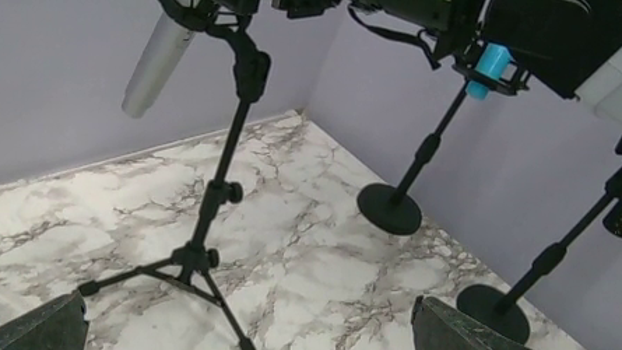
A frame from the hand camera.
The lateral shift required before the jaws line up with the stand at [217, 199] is 5 centimeters to the left.
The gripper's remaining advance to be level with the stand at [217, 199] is 29 centimeters.
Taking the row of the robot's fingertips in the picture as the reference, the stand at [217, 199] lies above it.
